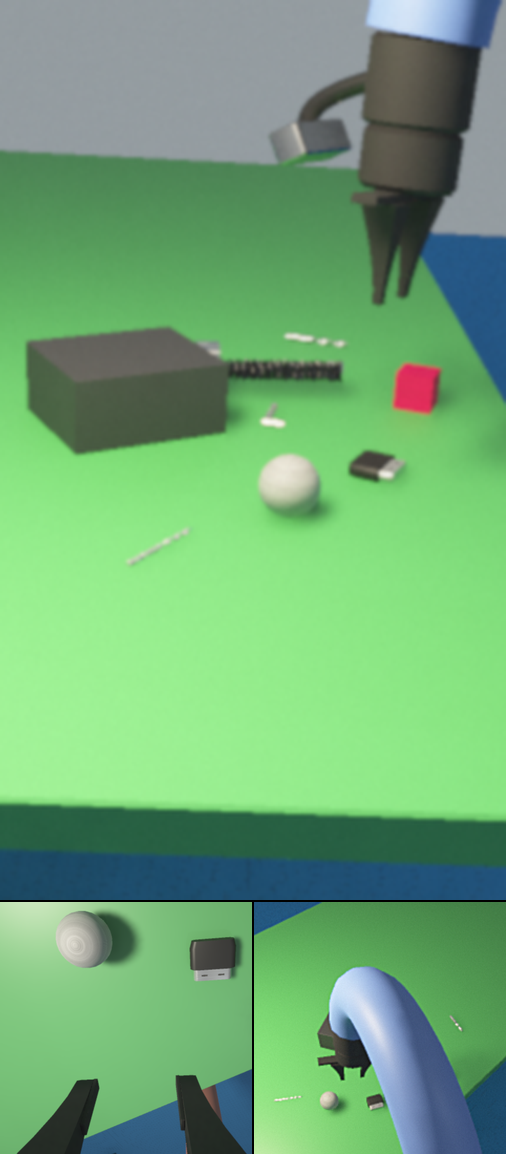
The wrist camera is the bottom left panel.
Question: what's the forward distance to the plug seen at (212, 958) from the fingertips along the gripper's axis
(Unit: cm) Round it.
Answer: 13

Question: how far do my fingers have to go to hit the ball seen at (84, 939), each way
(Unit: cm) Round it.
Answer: 4 left, then 4 up, then 11 forward

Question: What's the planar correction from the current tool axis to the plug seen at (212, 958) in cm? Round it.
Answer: 6 right, then 2 up

